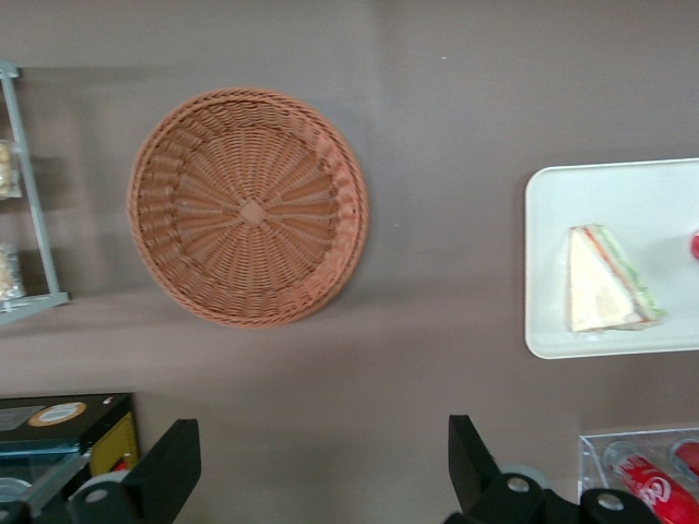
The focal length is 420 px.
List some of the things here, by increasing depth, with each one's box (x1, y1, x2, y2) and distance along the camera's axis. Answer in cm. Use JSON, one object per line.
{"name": "black and yellow box", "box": [0, 393, 139, 514], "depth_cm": 49.2}
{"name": "clear snack package", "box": [0, 140, 22, 200], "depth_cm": 49.5}
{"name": "gray metal rack", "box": [0, 59, 69, 326], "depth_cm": 52.7}
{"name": "red Coca-Cola bottle", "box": [602, 441, 699, 524], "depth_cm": 52.9}
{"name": "clear snack package", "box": [0, 243, 25, 302], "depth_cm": 53.1}
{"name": "round wicker basket", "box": [128, 88, 368, 327], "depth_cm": 56.5}
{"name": "white rectangular tray", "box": [525, 158, 699, 359], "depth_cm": 56.6}
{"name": "sandwich", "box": [568, 224, 665, 333], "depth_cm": 58.0}
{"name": "clear plastic bin", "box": [578, 428, 699, 500], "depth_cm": 60.7}

